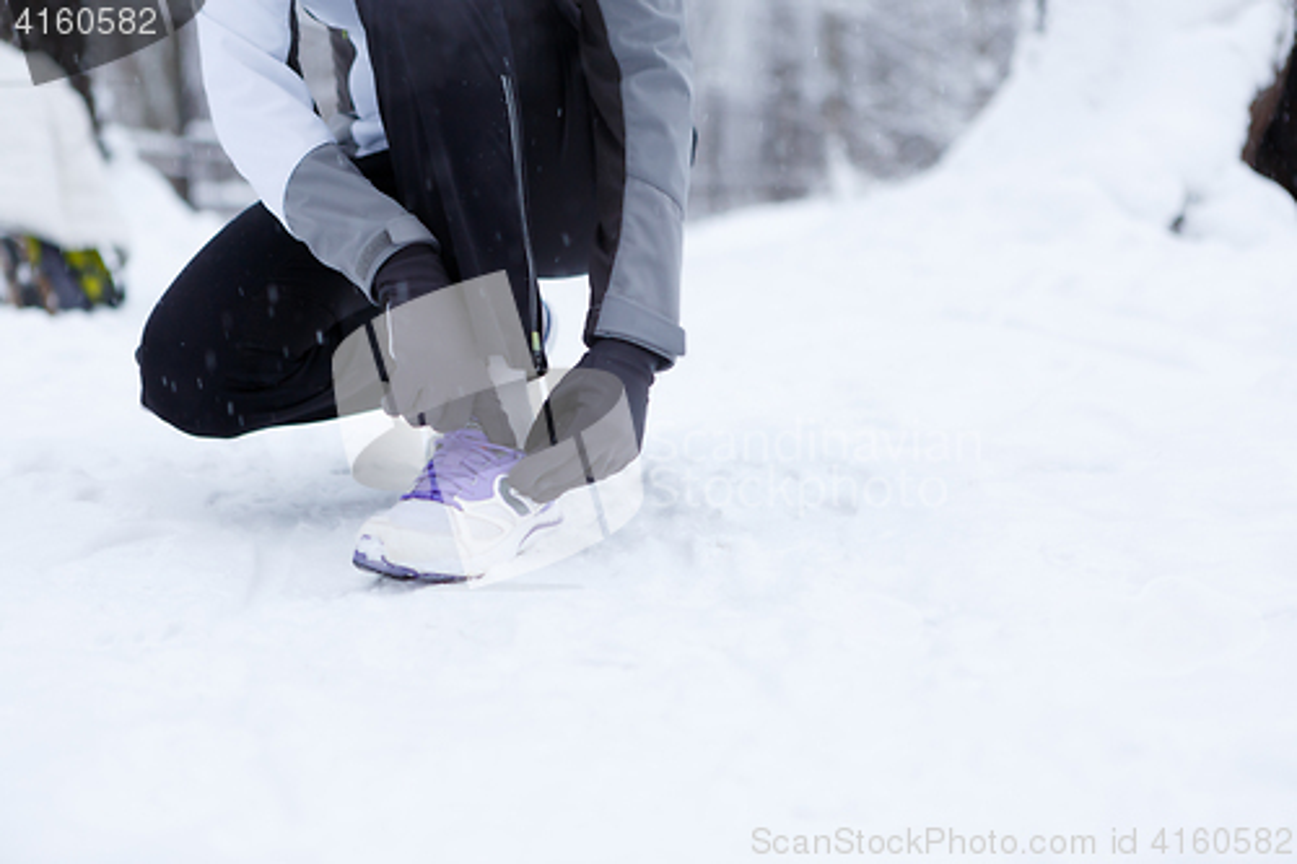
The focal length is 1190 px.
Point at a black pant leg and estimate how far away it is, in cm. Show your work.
Position in the image: (247, 333)
Edge pixels: (167, 421), (372, 172)
Span in pixels = √((372 − 167)² + (421 − 172)²) = 323 px
Physical span ≈ 32.7 cm
Depth = focal length × physical span / span in pixels = 1190 × 32.7 / 323 = 120.5 cm
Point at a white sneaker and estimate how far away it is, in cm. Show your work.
Position in the image: (455, 517)
Edge pixels: (359, 566), (522, 455)
Span in pixels = √((522 − 359)² + (566 − 455)²) = 197 px
Physical span ≈ 16.7 cm
Depth = focal length × physical span / span in pixels = 1190 × 16.7 / 197 = 100.9 cm
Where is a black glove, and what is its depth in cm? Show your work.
Position in the image: (434, 348)
Edge pixels: (398, 252), (460, 426)
Span in pixels = √((460 − 398)² + (426 − 252)²) = 185 px
Physical span ≈ 15.8 cm
Depth = focal length × physical span / span in pixels = 1190 × 15.8 / 185 = 101.6 cm
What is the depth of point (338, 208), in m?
1.059
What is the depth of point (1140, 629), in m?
0.878
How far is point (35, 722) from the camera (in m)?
0.772
